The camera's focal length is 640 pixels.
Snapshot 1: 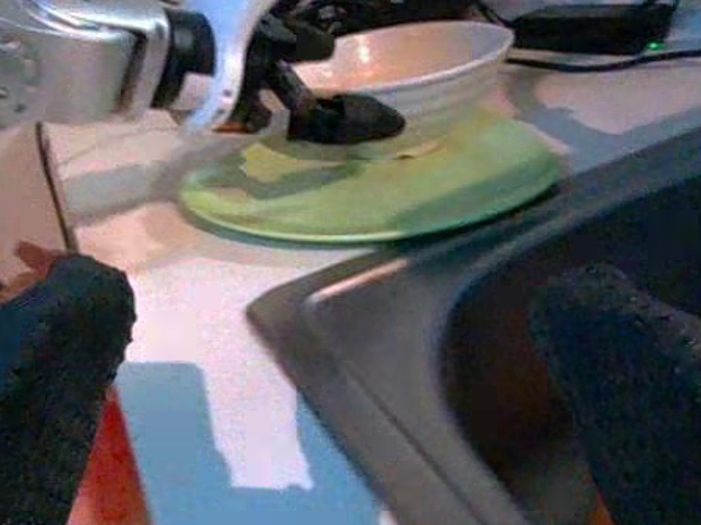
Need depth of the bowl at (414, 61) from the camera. 458 mm
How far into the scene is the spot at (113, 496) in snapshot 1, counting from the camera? 506 mm
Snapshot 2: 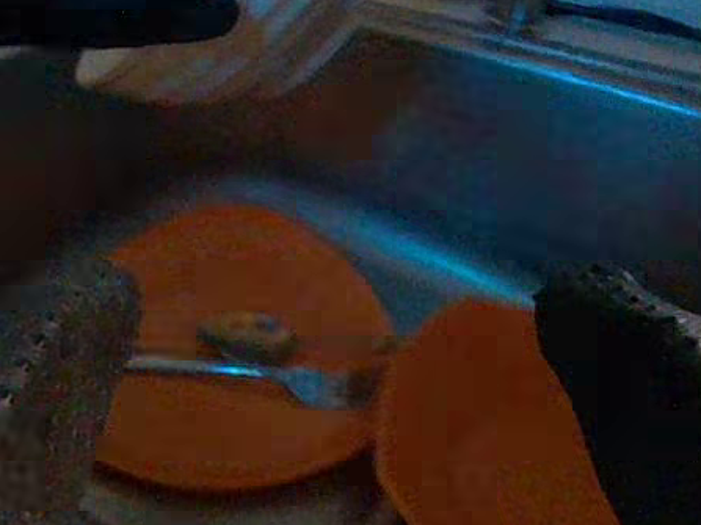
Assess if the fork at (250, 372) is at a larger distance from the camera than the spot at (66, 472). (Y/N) Y
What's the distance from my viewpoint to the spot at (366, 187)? 469 mm
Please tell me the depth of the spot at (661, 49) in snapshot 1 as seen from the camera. 544 mm
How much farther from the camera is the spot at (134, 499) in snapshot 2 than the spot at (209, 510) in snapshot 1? 115 mm
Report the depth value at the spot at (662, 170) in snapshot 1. 365 mm
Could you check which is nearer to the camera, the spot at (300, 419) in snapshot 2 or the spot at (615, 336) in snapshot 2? The spot at (615, 336) in snapshot 2
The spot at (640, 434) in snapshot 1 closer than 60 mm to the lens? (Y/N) N
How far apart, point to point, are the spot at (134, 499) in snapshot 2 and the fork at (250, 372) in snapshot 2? 96 mm
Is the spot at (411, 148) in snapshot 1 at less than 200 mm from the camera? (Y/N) N
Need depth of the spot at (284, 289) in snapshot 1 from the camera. 308 mm
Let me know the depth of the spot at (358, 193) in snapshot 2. 473 mm
